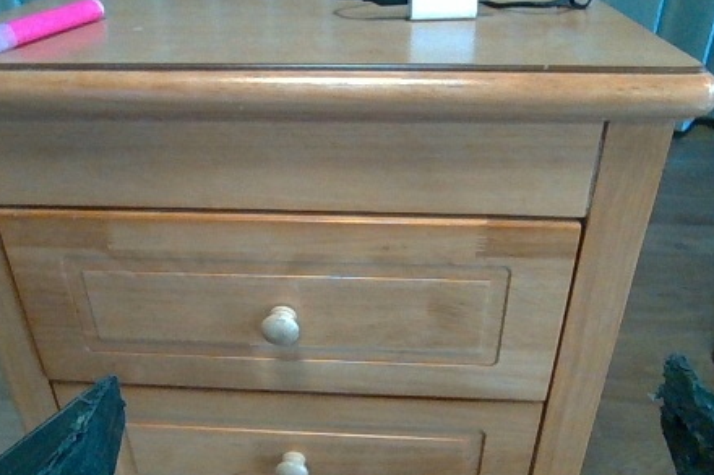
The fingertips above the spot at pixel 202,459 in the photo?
Yep.

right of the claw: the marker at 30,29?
Nope.

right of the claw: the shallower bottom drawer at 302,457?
Nope.

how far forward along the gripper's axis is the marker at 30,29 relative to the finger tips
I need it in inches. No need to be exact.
Still 14 inches.

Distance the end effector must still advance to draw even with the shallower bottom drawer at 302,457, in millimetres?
About 289 millimetres.

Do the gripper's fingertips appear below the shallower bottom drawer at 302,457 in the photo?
Nope.

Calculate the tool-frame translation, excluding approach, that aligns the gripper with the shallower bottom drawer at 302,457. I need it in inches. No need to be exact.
Shift 1 inch to the left and 13 inches down.

